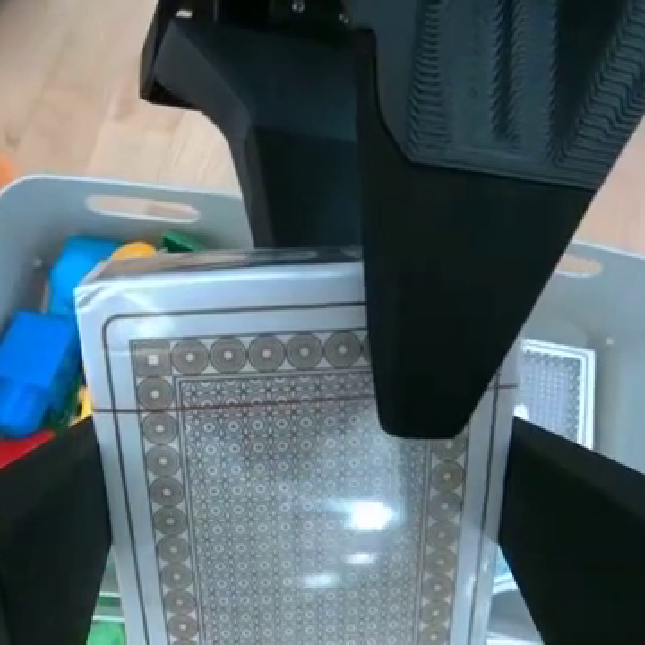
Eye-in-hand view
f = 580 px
<question>Would the grey brick tray at (8, 251) have to move leftward in the picture to reach its centre?</question>
<answer>No</answer>
<question>On a centred gripper, which side is a bumper pad against the grey brick tray at (8, 251) least needed, right or left?</question>
<answer>Right</answer>
